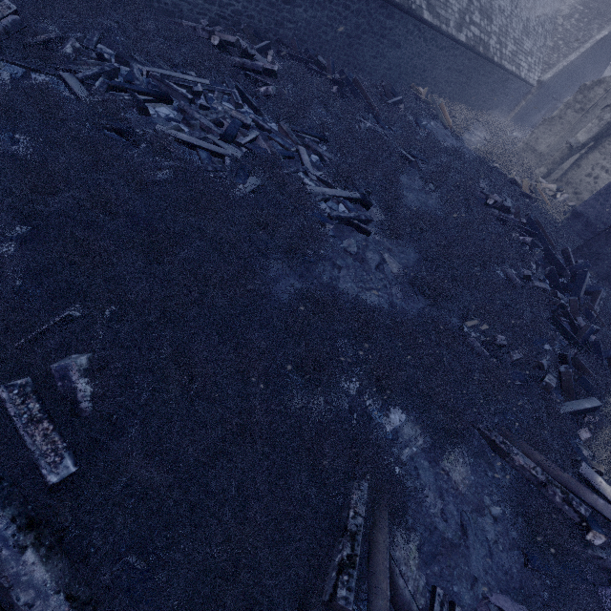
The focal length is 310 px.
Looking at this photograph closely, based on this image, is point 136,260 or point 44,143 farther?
point 44,143

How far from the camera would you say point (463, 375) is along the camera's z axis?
4836mm

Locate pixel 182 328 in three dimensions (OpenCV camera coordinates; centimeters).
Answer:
(-139, 26, 346)

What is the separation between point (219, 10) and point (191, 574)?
13.2m

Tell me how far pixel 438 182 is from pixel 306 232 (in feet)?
21.3

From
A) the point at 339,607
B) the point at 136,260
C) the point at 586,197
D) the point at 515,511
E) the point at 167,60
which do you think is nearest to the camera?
the point at 339,607

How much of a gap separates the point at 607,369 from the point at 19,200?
10821mm

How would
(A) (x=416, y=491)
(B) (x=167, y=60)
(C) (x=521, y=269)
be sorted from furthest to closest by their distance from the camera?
(C) (x=521, y=269) > (B) (x=167, y=60) > (A) (x=416, y=491)

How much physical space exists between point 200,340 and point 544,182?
18.9 meters

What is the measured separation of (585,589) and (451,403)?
2387 millimetres

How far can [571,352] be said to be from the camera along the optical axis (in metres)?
6.90

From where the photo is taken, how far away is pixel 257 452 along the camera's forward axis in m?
2.95

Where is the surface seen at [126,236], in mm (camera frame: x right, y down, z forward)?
(-2181, -843, 3723)

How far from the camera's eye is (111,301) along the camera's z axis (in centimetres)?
337

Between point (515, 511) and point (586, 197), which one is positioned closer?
point (515, 511)

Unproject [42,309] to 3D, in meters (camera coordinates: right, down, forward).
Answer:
(-2.61, 0.04, 3.03)

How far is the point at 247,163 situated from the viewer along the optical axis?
596 centimetres

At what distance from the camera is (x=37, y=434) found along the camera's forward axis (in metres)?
2.34

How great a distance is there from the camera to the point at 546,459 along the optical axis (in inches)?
175

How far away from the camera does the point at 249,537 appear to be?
8.30 feet

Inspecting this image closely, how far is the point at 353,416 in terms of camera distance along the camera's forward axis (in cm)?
366

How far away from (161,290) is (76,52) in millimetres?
5825
